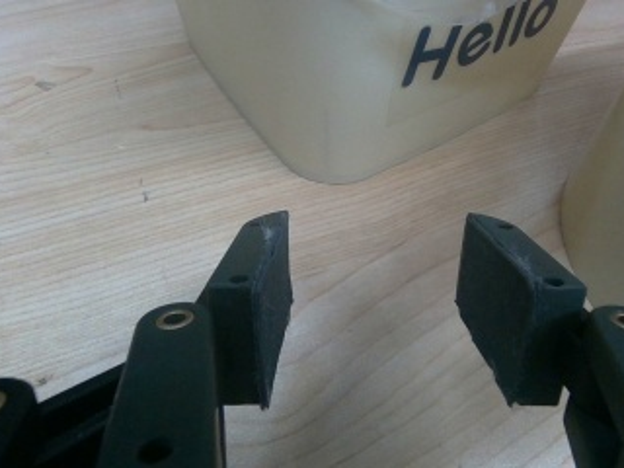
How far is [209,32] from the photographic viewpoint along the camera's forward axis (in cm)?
17.6

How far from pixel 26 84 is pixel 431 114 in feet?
0.602

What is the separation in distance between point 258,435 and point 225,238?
0.218 feet

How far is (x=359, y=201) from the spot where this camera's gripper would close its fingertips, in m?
0.051

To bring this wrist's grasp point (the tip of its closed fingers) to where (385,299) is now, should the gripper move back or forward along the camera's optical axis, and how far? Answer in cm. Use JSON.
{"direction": "forward", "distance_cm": 2.5}

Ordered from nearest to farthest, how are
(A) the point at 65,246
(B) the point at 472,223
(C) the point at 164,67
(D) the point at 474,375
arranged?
(B) the point at 472,223 → (D) the point at 474,375 → (A) the point at 65,246 → (C) the point at 164,67

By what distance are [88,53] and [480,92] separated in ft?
0.611

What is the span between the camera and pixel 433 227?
153 millimetres

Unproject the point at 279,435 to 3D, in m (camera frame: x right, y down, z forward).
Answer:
(-0.009, 0.056, 0.117)

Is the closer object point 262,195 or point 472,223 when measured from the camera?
point 472,223

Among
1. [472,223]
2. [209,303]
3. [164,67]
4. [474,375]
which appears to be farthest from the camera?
[164,67]

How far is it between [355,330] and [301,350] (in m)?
0.018

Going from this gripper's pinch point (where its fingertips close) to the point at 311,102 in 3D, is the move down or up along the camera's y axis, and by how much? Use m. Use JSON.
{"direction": "up", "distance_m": 0.049}

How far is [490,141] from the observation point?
0.176m

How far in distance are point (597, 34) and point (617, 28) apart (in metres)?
0.015

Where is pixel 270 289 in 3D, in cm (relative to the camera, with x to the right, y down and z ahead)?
(-0.8, 1.1, 8.3)

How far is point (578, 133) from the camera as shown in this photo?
178 mm

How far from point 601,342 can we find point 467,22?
0.319ft

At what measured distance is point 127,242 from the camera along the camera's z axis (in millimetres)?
153

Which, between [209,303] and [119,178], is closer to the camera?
[209,303]

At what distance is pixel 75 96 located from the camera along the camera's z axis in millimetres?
196

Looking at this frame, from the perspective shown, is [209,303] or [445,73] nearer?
[209,303]

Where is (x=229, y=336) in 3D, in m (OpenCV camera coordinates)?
(-0.014, 0.018, 0.076)

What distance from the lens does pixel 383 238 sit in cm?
15.1

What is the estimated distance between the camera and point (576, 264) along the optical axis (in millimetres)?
142

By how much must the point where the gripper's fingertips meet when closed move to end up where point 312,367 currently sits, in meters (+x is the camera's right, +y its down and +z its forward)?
(-0.016, 0.032, 0.014)

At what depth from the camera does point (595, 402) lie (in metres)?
0.063
